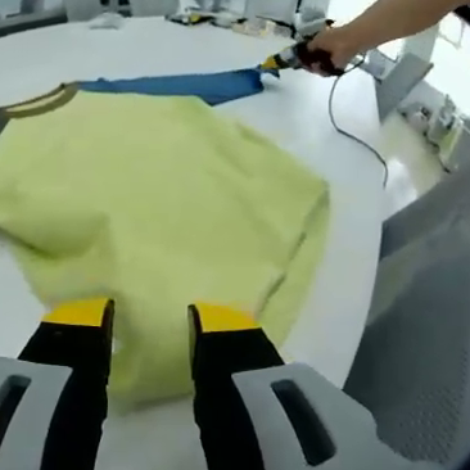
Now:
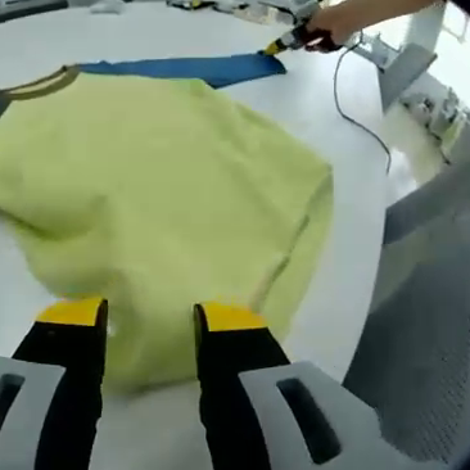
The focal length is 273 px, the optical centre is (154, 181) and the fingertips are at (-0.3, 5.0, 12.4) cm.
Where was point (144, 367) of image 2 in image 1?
[144, 382]
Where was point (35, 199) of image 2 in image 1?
[34, 219]
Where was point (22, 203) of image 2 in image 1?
[21, 222]
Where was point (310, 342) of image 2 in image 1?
[307, 352]
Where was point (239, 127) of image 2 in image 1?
[235, 145]
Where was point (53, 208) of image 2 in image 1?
[52, 228]
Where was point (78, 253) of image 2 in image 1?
[77, 272]
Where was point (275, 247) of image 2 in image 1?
[272, 263]
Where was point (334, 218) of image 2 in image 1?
[331, 234]
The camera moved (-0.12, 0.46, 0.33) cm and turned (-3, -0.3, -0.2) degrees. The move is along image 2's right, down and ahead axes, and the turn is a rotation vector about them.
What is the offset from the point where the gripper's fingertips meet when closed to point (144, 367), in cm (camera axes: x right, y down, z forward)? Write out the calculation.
In image 1: (144, 382)
Lens distortion: too large to triangulate
Estimated depth ≈ 11.1 cm
Right of the camera ≈ -0.5 cm
Down from the camera ≈ 9.1 cm
From the fingertips = (right, down, depth) - fingertips = (-0.5, 9.1, 11.1) - (-0.3, 5.0, 12.4) = (-0.2, 4.1, -1.3) cm
Between the fingers? no
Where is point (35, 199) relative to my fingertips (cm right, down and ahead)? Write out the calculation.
In image 1: (34, 219)
Lens distortion: too large to triangulate
Estimated depth ≈ 18.1 cm
Right of the camera ≈ -8.5 cm
Down from the camera ≈ 1.3 cm
From the fingertips = (right, down, depth) - fingertips = (-8.5, 1.3, 18.1) - (-0.3, 5.0, 12.4) = (-8.2, -3.7, 5.7) cm
Between the fingers? no
